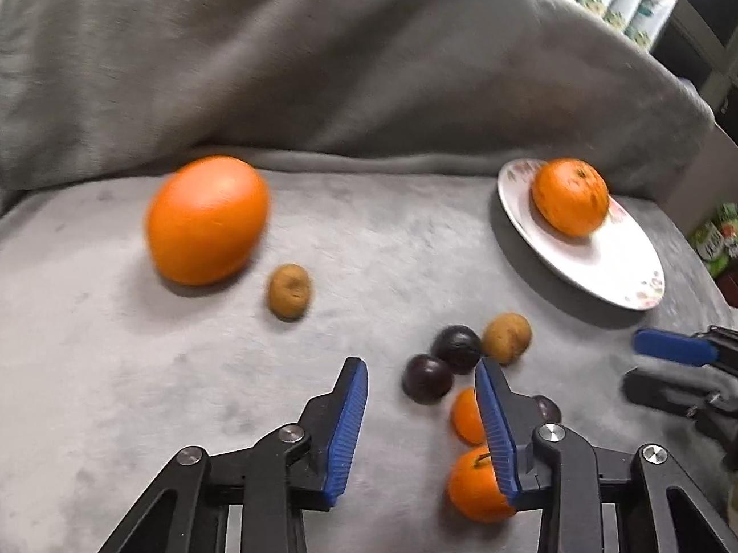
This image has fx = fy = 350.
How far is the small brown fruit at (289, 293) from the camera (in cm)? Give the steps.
Actual size ≈ 2.8 cm
Edges: (289, 263), (289, 319)
Apparent size = 319 - 263 = 56 px
Distance = focal length × actual size / apparent size = 350 × 2.8 / 56 = 17.5 cm
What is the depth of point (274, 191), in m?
0.227
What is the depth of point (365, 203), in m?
0.247
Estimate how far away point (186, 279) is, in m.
0.150
